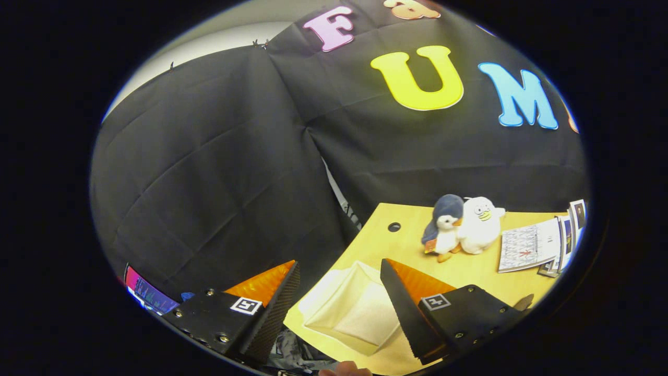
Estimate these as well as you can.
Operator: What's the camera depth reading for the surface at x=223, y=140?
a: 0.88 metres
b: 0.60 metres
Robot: b
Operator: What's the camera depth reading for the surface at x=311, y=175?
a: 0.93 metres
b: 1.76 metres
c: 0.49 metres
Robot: a
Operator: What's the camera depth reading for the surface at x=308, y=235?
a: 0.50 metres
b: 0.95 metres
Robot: b
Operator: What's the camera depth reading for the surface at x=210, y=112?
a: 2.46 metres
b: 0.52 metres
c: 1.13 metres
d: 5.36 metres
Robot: b
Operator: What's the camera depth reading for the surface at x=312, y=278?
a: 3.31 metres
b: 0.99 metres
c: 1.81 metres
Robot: b
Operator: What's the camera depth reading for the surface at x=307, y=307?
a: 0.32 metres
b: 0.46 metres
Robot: b
